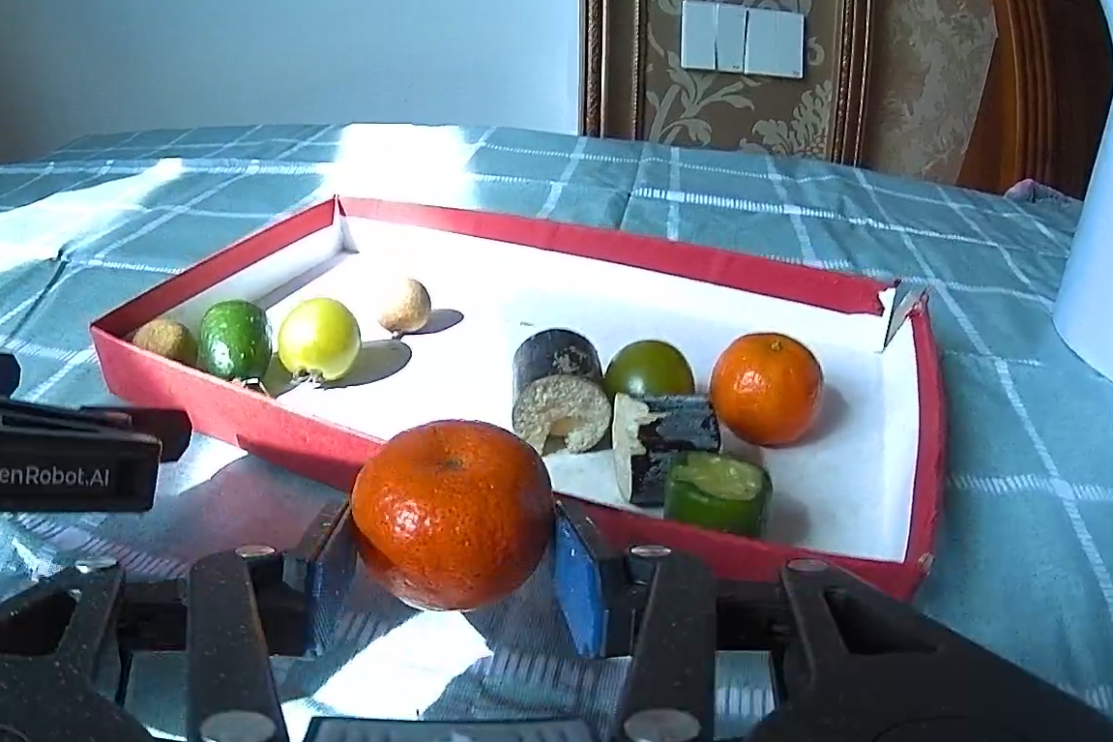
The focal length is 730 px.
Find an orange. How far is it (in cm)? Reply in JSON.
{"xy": [455, 500], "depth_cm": 12.6}
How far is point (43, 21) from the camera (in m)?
0.889
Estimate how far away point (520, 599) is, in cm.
19.7
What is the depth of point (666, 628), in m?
0.073
